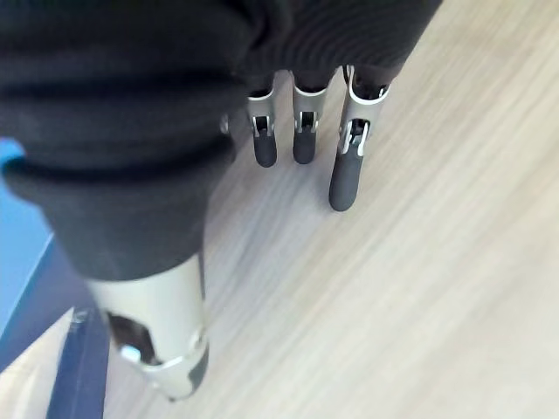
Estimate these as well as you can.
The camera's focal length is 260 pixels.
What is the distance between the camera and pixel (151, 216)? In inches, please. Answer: 2.0 in
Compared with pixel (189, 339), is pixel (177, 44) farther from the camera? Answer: no
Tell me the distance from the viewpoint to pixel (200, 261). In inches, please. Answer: 2.5 in
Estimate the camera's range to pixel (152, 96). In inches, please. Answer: 1.6 in
